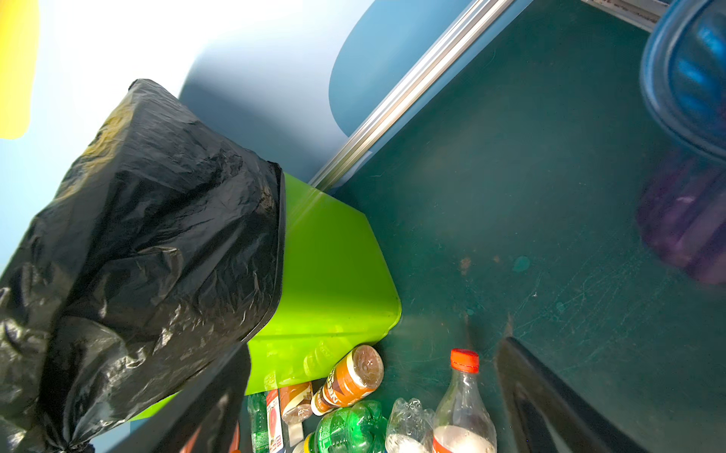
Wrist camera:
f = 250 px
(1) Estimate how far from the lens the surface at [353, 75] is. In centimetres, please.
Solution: 43.2 centimetres
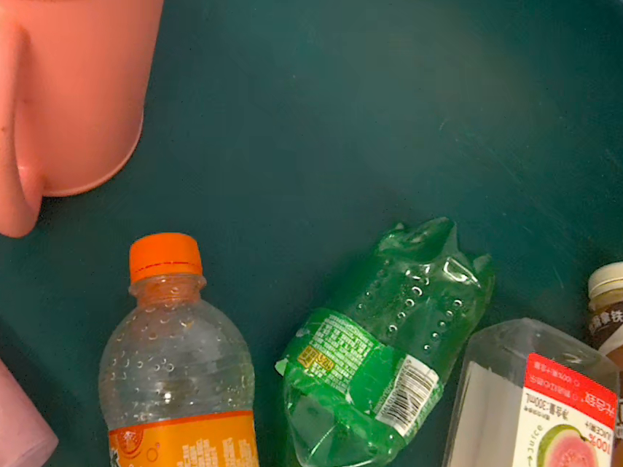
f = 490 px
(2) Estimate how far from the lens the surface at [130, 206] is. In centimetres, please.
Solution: 23.5 centimetres
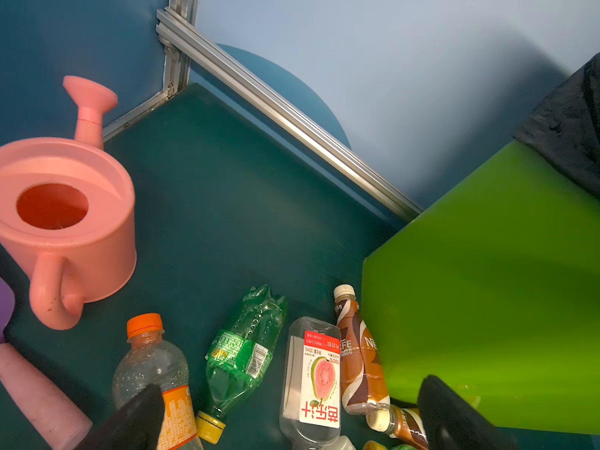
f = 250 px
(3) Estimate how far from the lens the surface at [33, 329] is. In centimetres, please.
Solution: 21.5 centimetres
